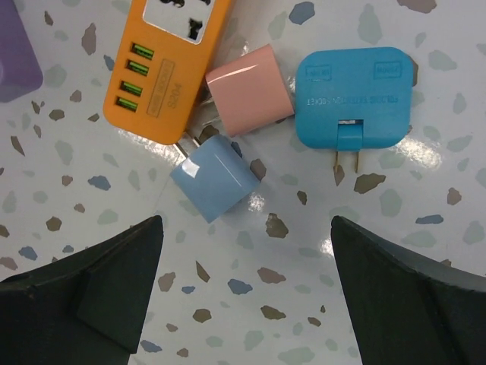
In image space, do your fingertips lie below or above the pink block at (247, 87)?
In the photo, the fingertips are below the pink block at (247, 87).

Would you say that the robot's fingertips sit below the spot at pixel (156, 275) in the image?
No.

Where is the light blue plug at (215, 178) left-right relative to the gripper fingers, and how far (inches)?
It comes to 0.8 inches to the left.

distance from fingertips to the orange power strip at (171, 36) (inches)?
That's about 4.4 inches.

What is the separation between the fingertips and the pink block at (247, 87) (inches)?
Looks like 3.1 inches.

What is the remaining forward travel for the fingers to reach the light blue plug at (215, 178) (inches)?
That'd be 1.6 inches.

